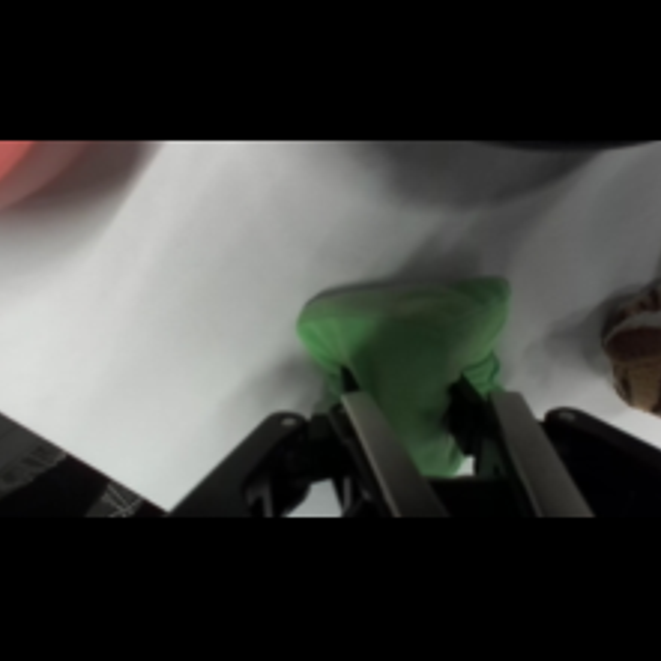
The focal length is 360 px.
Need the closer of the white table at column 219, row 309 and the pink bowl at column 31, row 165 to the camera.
pink bowl

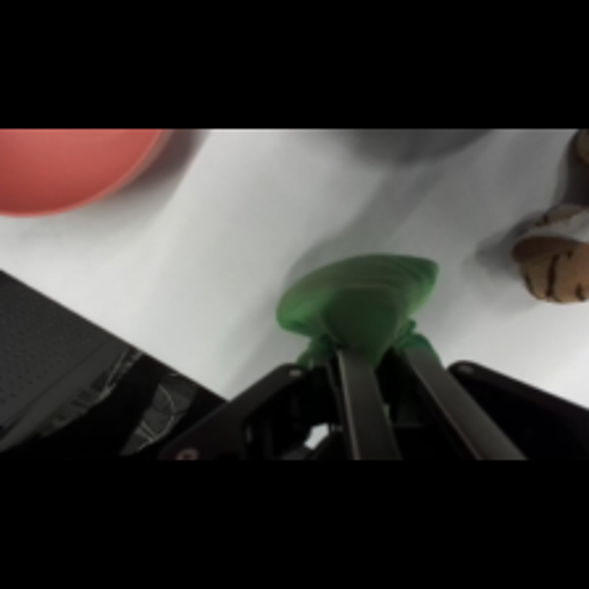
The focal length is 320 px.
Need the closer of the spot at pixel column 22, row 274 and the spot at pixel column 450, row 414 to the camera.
spot at pixel column 450, row 414

